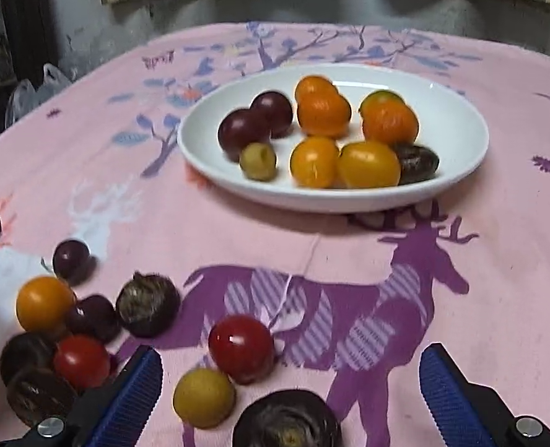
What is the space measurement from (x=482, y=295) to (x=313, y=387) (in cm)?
10.6

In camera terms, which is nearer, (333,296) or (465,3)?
(333,296)

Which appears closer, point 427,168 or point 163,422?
point 163,422

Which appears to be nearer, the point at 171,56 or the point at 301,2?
the point at 171,56

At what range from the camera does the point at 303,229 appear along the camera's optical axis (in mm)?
241

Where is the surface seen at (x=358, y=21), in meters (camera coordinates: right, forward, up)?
(0.232, 0.973, 0.586)

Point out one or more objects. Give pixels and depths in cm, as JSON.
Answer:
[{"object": "oval white plate", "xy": [467, 124], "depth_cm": 28.8}]

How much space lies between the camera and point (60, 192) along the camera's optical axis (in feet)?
1.030

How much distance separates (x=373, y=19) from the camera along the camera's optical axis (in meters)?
0.954

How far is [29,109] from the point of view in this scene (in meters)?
1.076

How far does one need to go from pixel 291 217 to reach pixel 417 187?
0.084 metres

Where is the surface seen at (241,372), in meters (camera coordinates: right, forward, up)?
(-0.015, 0.157, -0.065)

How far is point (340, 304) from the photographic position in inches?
7.64

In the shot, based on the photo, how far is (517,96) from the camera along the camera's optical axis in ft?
1.255

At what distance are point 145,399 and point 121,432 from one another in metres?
0.019

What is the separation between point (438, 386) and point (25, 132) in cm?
55.4

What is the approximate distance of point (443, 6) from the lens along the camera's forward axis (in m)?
0.849

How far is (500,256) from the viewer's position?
0.674 ft
